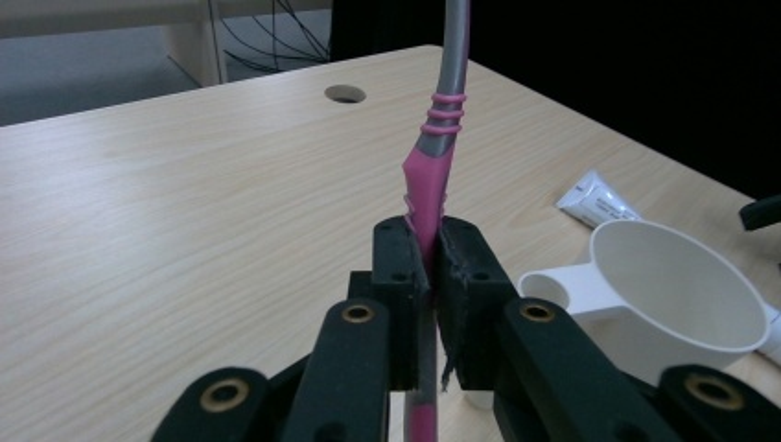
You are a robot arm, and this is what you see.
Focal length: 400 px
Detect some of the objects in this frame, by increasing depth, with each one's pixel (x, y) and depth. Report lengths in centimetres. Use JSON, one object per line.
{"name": "white plastic cup", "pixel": [652, 297], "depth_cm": 21.6}
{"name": "white tube", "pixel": [592, 199], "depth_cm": 34.9}

